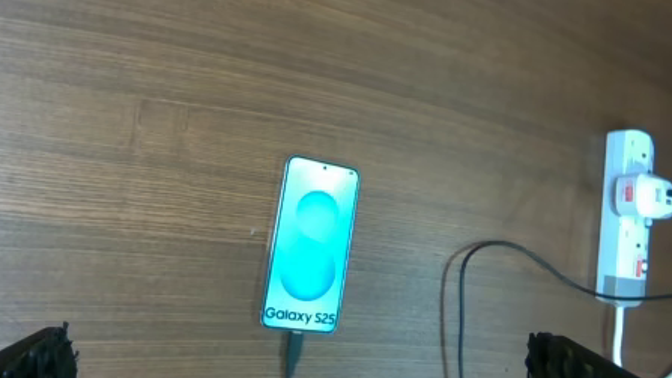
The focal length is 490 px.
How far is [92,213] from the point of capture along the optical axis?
1.154 ft

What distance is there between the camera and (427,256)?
0.482 metres

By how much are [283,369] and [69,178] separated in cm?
23.0

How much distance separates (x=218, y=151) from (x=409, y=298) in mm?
227

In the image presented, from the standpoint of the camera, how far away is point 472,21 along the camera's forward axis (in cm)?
52.0

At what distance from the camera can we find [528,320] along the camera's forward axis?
0.536m

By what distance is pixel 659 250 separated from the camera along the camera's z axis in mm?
639

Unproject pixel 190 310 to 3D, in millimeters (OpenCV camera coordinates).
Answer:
(-116, 96, 380)

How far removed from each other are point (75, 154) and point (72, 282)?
0.307 feet

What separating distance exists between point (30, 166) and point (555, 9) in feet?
1.853

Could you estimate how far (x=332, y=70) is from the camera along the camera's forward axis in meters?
0.445

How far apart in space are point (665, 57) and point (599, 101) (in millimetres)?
152

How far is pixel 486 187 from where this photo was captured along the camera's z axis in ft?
1.699

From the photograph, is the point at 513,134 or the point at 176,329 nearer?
the point at 176,329

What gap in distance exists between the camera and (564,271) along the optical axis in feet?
1.847

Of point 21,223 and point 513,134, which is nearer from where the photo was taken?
point 21,223

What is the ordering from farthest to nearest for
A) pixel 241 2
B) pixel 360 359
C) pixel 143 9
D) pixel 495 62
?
pixel 495 62, pixel 360 359, pixel 241 2, pixel 143 9

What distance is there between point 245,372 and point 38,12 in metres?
0.319

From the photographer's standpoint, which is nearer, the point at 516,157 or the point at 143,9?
the point at 143,9

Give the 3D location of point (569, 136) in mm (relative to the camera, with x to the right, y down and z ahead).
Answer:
(269, -61, 577)

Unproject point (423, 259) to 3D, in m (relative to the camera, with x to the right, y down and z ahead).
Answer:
(0.084, 0.069, 0.480)

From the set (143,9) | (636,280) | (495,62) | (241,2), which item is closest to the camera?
(143,9)

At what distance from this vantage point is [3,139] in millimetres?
329
